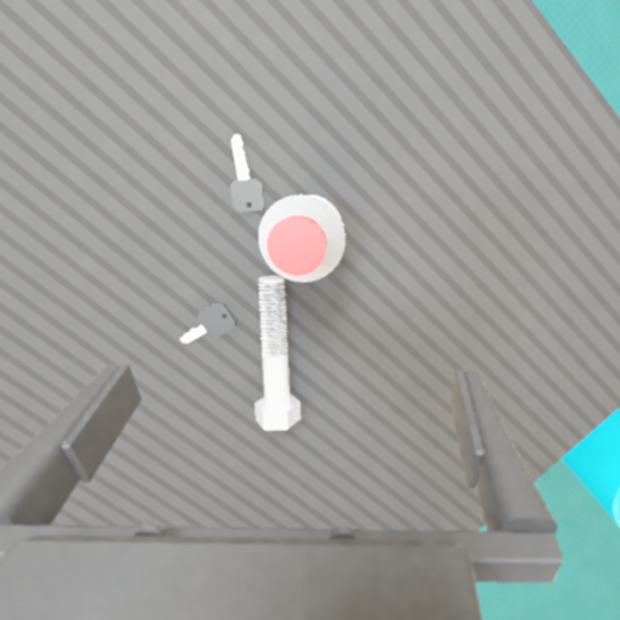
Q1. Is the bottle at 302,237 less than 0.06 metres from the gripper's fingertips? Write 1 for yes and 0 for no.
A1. 0

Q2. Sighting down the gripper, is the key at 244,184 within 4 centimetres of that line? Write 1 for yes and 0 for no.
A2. 0

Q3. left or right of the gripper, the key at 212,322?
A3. left

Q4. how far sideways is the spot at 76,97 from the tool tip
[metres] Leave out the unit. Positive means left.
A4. +0.181

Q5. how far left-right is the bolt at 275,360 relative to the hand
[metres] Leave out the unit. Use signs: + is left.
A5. +0.054

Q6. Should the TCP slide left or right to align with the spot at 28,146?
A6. left

